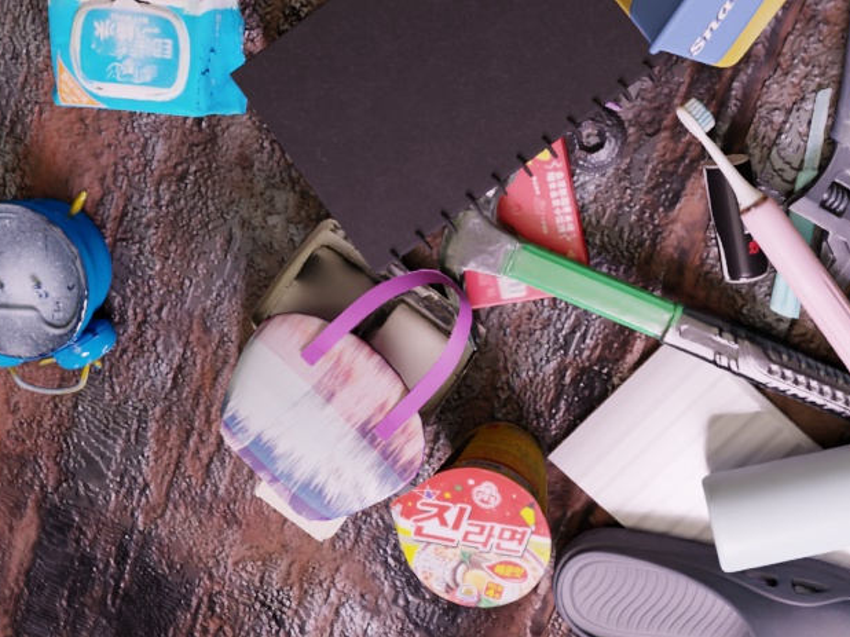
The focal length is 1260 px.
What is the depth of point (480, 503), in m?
0.822
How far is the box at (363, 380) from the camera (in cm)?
89.5
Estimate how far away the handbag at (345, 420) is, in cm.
81.6
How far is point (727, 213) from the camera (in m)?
0.822
